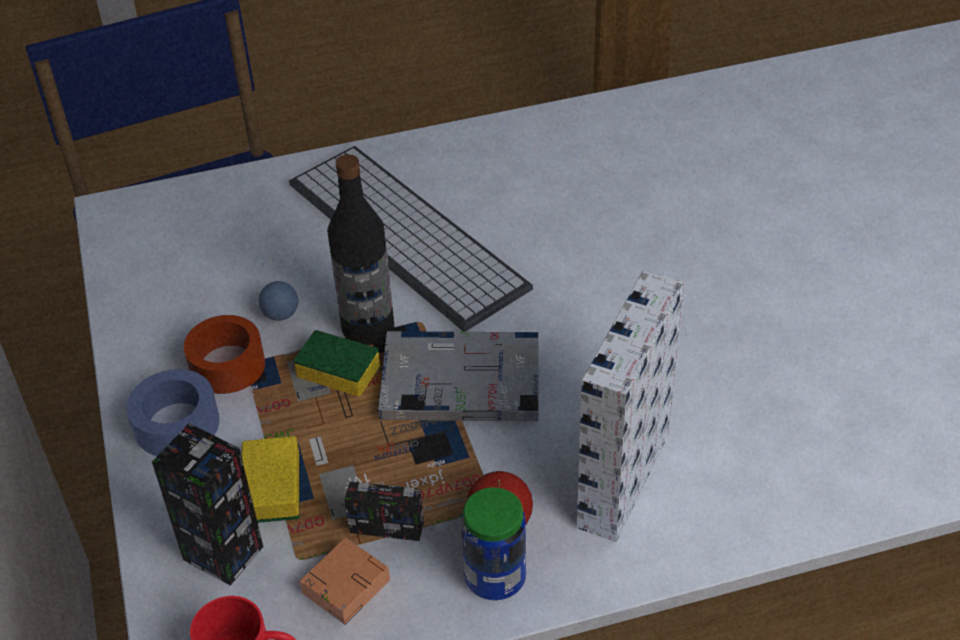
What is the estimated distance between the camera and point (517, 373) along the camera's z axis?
1893mm

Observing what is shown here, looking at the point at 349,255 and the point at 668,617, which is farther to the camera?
the point at 668,617

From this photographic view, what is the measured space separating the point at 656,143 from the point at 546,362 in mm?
514

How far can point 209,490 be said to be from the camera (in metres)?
1.568

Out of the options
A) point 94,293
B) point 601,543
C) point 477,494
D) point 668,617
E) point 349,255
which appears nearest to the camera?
point 477,494

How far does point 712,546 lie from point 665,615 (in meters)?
1.064

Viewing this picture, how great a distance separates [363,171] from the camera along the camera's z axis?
7.243ft

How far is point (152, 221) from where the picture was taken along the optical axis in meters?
2.165

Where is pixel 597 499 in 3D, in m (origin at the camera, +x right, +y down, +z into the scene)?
(0.141, 0.216, 1.676)

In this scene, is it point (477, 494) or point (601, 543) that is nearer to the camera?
point (477, 494)

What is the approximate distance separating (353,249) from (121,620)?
1.275 m

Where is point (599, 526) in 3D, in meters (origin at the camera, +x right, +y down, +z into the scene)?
(0.147, 0.253, 1.712)

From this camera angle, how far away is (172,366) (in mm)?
1950

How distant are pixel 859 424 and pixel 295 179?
37.12 inches

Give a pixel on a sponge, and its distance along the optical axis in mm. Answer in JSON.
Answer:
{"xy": [337, 362], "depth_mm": 1895}

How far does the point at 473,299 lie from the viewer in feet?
6.562

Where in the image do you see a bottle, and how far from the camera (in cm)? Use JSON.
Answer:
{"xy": [359, 260], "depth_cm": 184.8}

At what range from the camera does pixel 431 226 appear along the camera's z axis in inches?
83.15

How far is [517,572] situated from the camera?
163.9 centimetres
